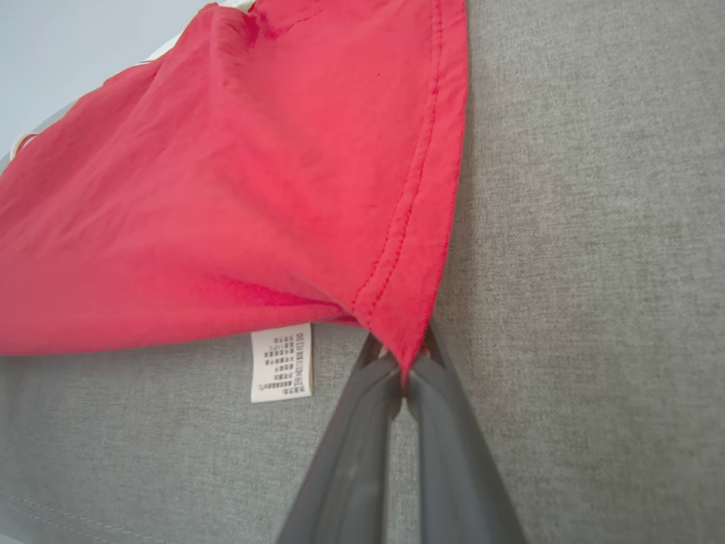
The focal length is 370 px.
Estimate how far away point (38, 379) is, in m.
0.201
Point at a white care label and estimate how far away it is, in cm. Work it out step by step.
Pixel: (282, 363)
Opposite edges: (280, 328), (282, 399)
Span in pixels = √((282 − 280)² + (399 − 328)²) = 71 px
Real span ≈ 2.7 cm
Distance from the camera = focal length × real span ÷ span in pixels = 370 × 2.7 ÷ 71 = 14.1 cm
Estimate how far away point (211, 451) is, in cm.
13.3
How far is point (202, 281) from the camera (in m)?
0.155
